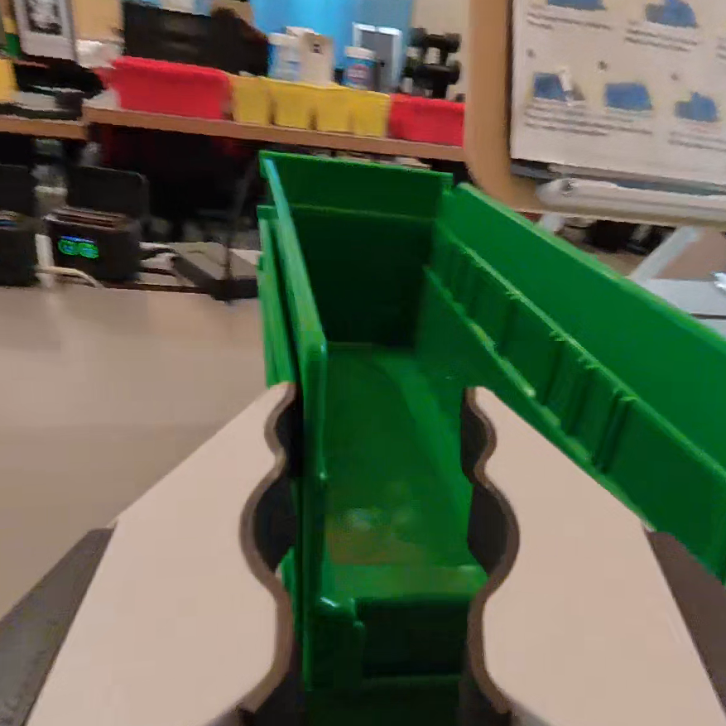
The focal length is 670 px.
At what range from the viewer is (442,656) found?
0.142 m

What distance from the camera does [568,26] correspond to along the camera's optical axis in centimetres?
57.3

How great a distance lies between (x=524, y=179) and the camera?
0.563 meters

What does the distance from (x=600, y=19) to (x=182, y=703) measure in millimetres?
635

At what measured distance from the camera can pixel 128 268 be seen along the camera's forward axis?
0.655 metres

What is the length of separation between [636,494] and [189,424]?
29.6 centimetres

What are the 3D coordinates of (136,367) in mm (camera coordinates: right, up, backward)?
(-159, -8, -485)

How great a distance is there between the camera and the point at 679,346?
0.172m

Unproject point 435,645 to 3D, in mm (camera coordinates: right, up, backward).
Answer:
(17, -64, -140)

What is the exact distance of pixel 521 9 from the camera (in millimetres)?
565

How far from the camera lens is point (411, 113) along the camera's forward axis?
6.577 feet

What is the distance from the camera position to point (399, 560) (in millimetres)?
237

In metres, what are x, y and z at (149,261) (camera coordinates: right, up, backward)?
(-0.218, 0.096, -0.726)

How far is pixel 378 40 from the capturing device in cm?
331.9
